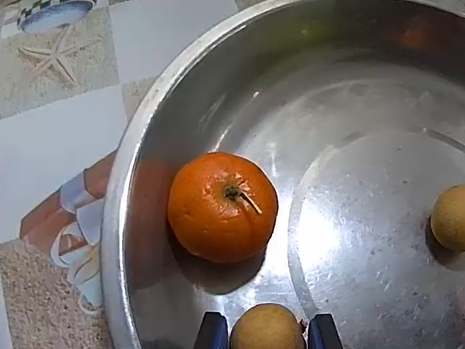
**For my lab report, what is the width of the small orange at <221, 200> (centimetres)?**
3.4

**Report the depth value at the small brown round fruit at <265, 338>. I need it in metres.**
0.113

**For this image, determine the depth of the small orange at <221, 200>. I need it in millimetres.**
122

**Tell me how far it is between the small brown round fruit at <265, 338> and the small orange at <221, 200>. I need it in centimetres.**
4.3

